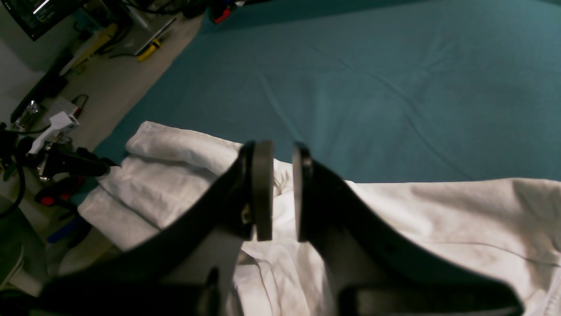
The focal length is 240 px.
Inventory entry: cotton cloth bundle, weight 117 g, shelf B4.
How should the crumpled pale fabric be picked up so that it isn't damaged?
Pinch a raised fold gently
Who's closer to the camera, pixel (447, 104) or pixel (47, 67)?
Pixel (447, 104).
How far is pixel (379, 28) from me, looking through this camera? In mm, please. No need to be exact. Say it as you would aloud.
Four hundred fifteen millimetres.
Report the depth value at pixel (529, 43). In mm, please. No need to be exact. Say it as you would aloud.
Two hundred ninety-five millimetres.
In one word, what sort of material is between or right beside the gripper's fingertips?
Fabric
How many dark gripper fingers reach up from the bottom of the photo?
Two fingers
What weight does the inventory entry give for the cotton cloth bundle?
The cotton cloth bundle is listed at 117 g.
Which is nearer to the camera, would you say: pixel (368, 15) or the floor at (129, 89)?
Pixel (368, 15).
